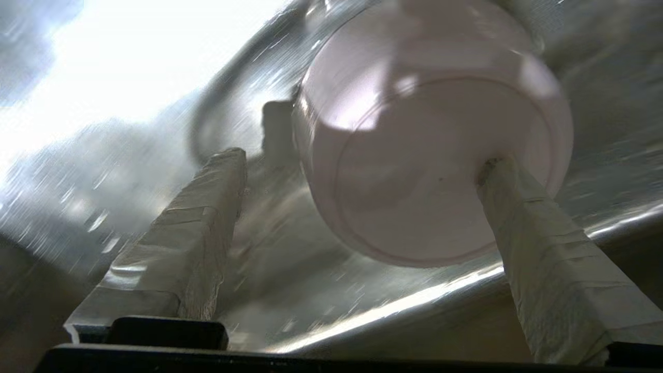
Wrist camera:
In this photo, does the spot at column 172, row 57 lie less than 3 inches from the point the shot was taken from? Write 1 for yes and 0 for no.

0

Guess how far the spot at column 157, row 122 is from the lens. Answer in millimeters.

155 millimeters

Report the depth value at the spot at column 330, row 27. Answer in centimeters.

14.2 centimeters

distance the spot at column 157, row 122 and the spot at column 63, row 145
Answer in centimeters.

5.1 centimeters

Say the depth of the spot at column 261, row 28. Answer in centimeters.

13.9 centimeters

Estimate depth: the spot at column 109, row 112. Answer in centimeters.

15.1 centimeters

